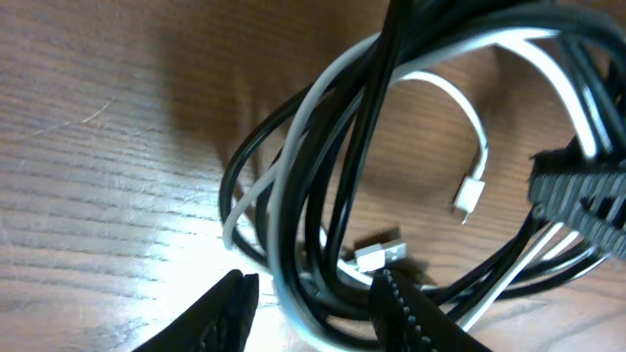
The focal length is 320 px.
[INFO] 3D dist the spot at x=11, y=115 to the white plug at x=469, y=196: 0.20 m
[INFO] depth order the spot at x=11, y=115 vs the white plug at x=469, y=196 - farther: the white plug at x=469, y=196
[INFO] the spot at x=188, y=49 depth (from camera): 0.12 m
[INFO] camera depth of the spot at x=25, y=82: 0.11 m
